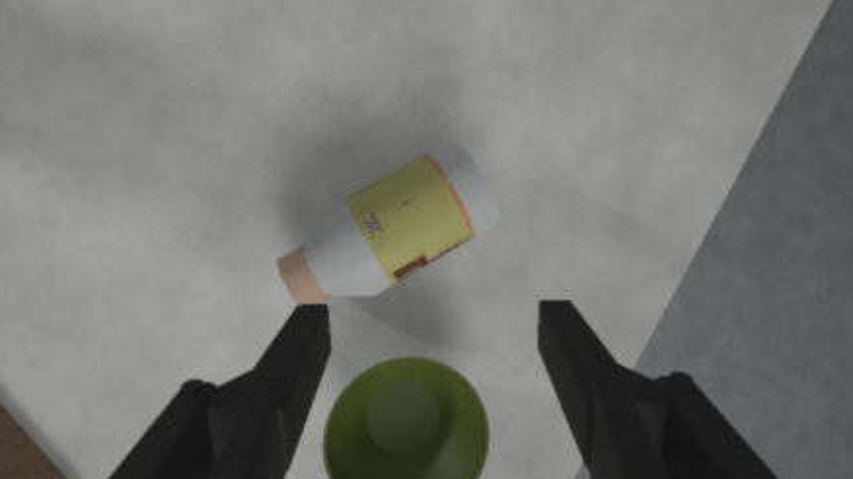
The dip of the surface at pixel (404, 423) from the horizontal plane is 0°.
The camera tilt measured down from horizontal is 81°.
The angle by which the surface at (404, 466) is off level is 49°.
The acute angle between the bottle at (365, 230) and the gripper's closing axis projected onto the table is 28°.
